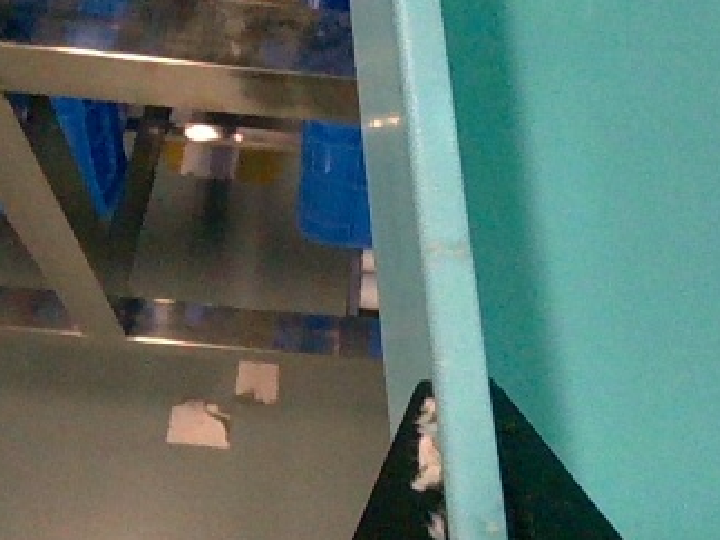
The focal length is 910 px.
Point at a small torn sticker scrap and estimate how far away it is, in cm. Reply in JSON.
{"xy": [199, 425], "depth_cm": 94.7}
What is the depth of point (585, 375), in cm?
16.6
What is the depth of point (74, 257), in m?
0.60
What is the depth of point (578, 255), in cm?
17.2
